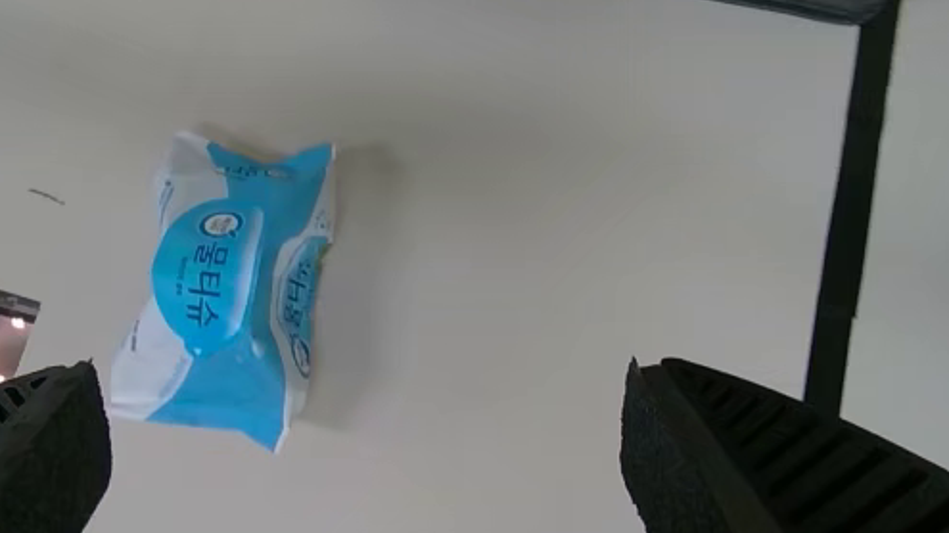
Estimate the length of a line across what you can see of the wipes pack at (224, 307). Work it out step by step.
Physical size ≈ 12.7 cm
Edges: (199, 423), (257, 161)
Size in the image = √((257 − 199)² + (423 − 161)²) = 268 px
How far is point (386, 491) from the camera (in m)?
0.36
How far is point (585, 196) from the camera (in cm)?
38.7
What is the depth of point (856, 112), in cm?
38.7
